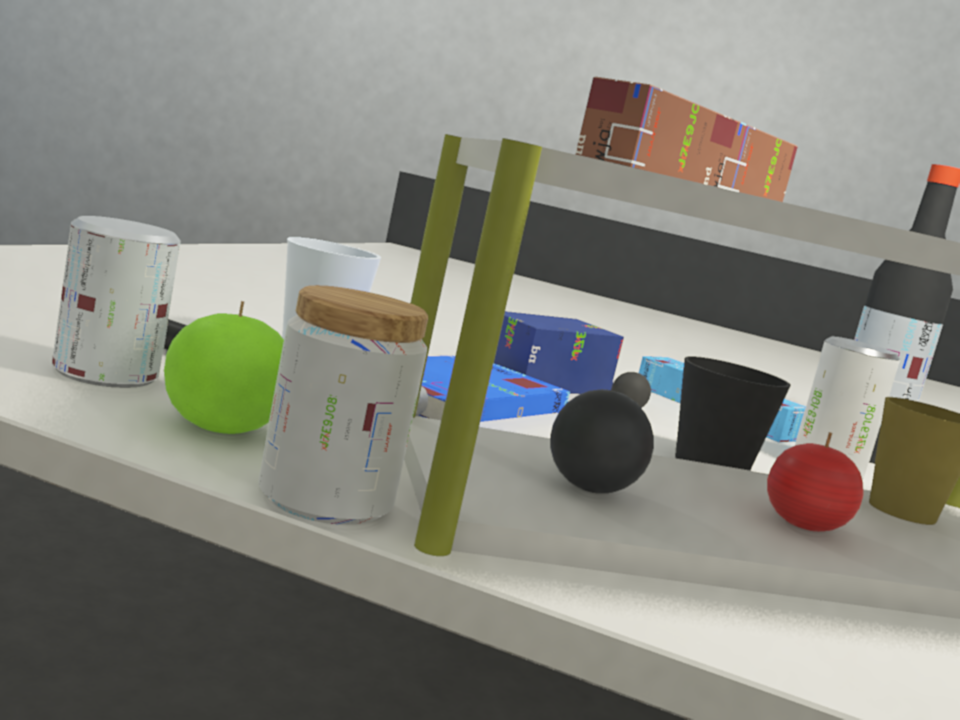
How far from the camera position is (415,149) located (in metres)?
3.202

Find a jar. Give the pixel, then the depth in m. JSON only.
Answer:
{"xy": [343, 405], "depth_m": 0.527}

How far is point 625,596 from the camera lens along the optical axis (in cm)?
53.7

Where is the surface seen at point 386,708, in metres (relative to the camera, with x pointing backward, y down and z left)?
(-1.578, 0.549, 0.147)

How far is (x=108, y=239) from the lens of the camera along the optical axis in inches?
26.62

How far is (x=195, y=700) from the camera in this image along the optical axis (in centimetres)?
148.7

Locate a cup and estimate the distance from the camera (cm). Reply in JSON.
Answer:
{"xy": [726, 412], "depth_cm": 80.8}

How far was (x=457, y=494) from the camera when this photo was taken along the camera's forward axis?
0.530 meters

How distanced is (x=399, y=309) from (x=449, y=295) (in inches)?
39.60

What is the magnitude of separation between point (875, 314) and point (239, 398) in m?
0.668

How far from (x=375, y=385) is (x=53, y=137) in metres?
3.225

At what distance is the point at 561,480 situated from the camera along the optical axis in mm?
658

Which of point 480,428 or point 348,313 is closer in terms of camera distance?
point 348,313

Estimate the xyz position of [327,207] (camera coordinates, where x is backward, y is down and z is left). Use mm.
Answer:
(-3269, -498, 498)

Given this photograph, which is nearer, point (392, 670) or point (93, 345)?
point (93, 345)

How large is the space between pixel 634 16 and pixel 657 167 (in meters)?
2.696

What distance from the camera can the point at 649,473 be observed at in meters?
0.722

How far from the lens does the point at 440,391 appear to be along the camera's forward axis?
0.821 metres

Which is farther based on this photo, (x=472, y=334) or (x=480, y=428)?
(x=480, y=428)
